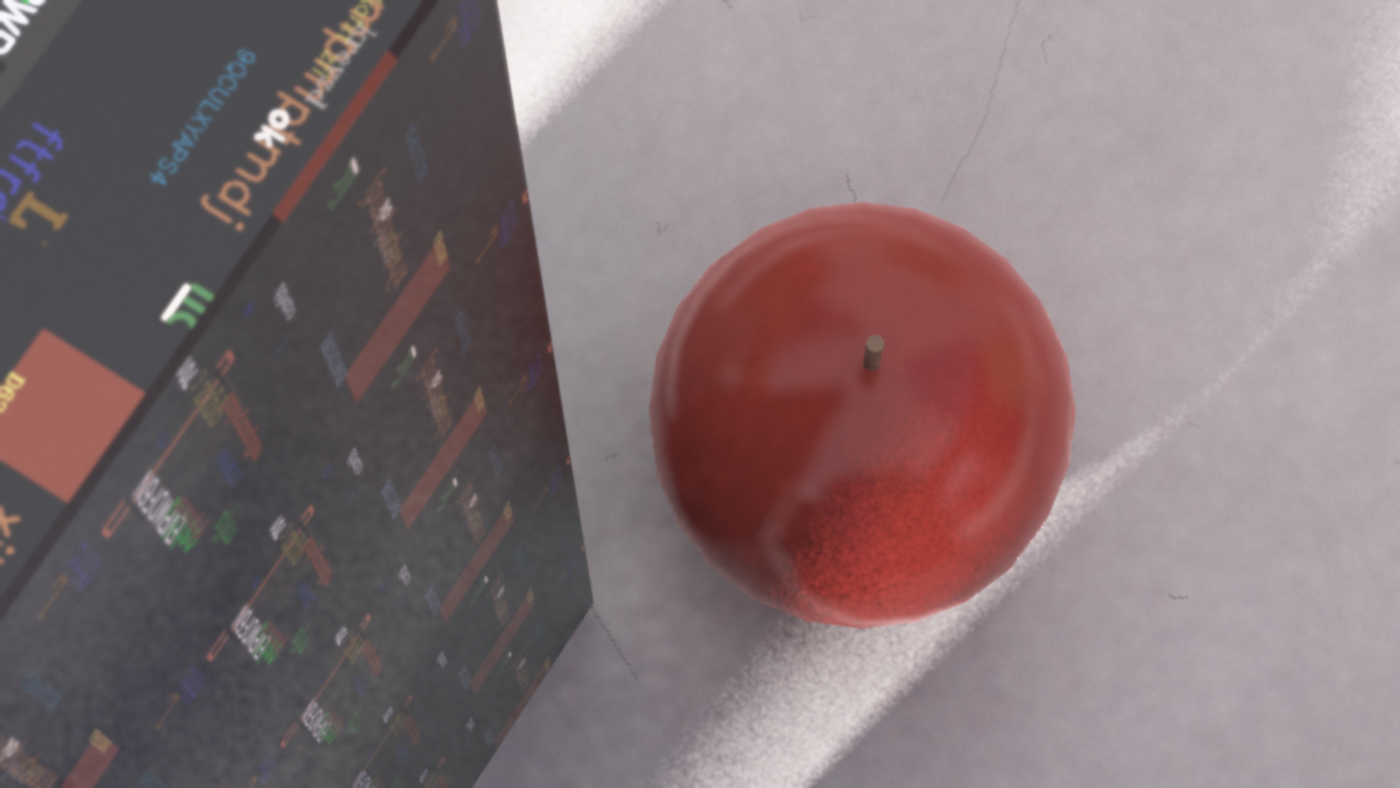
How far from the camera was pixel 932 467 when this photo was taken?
45.3 cm

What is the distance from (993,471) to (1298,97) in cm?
11.0

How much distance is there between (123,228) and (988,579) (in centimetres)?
25.4

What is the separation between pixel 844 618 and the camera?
0.472 m

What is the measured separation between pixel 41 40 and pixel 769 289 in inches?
8.97

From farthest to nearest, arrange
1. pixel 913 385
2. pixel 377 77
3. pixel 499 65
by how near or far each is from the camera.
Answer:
pixel 913 385 > pixel 499 65 > pixel 377 77

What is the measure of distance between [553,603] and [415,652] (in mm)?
80

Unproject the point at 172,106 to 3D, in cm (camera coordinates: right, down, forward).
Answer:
(-4.1, -2.2, 24.1)

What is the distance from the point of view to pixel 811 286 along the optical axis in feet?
1.506

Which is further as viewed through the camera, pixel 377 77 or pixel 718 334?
pixel 718 334

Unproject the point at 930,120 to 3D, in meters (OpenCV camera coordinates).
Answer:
(0.039, -0.046, 0.527)

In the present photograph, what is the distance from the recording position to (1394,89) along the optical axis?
1.734 feet

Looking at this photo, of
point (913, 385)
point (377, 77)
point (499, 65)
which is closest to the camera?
point (377, 77)

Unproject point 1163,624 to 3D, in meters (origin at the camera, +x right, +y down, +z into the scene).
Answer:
(0.075, 0.037, 0.505)

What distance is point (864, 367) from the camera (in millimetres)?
453

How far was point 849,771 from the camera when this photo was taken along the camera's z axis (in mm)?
498

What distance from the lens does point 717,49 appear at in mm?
530

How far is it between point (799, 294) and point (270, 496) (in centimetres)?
18.6

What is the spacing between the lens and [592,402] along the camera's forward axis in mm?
514

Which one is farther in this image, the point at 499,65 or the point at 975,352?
the point at 975,352

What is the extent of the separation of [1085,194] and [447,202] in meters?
0.259

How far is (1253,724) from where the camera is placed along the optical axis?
50.0 centimetres
